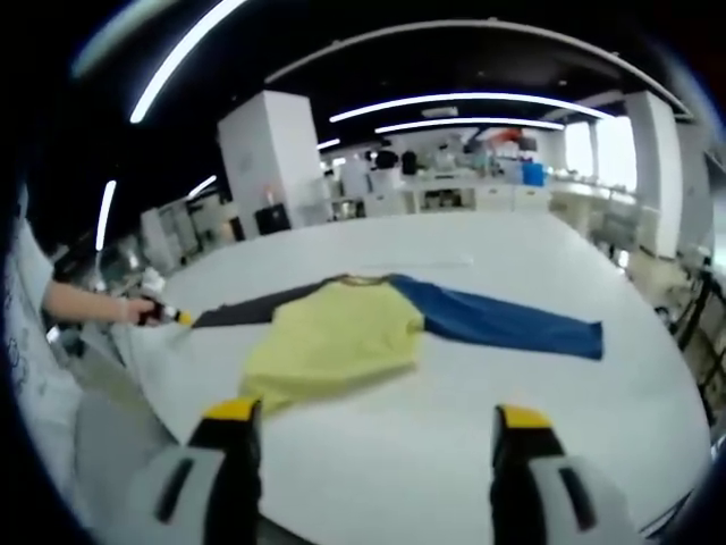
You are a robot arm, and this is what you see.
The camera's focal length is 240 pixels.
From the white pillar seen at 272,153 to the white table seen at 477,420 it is 3.18 meters.
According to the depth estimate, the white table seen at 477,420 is 0.22 meters from the camera.
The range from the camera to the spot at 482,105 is 3.85 meters.
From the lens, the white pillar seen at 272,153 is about 2.39 meters away.
